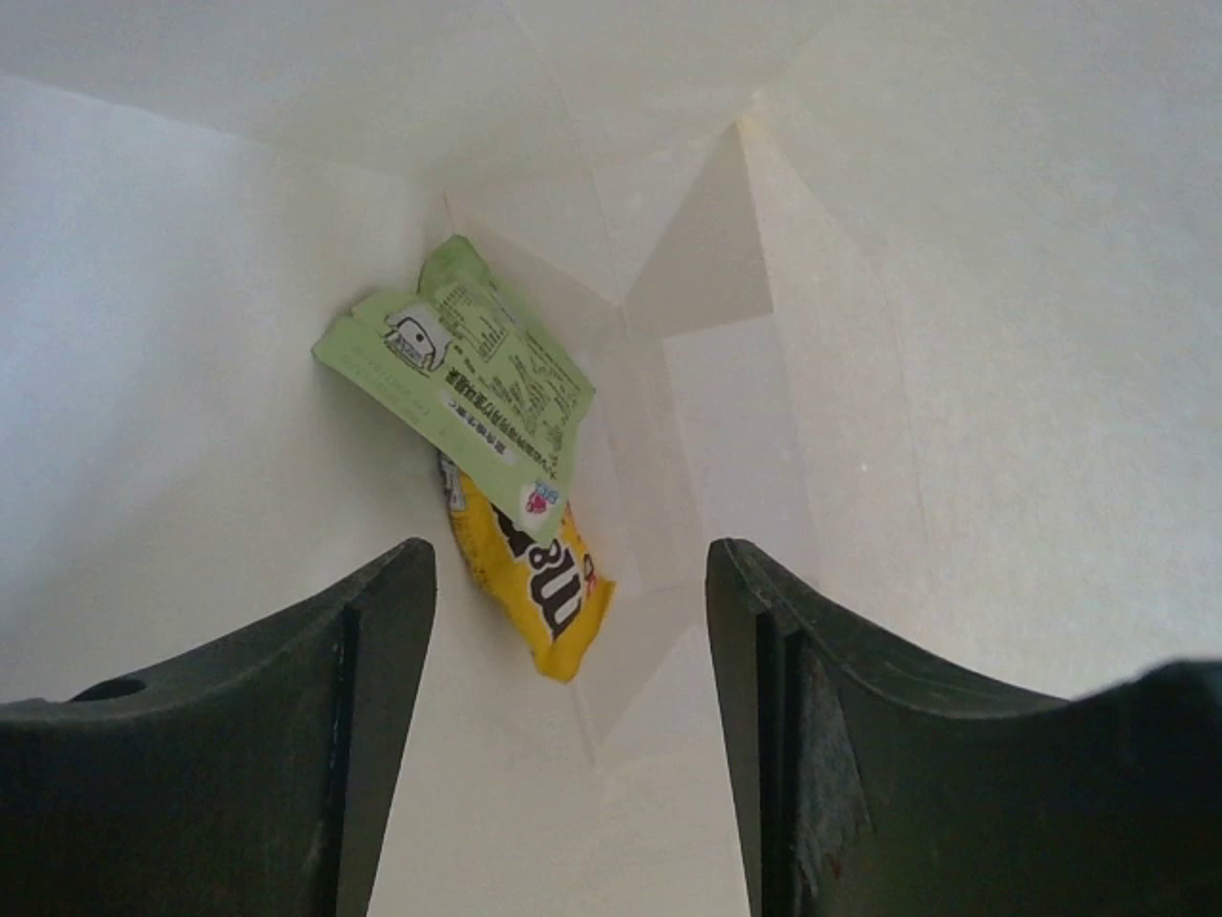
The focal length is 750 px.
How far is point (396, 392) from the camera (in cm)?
22.1
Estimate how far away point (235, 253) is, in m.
0.189
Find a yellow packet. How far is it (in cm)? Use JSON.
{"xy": [554, 593], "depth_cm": 29.1}
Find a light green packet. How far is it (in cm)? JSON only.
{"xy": [455, 358], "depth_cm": 24.6}
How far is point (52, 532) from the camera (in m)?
0.140
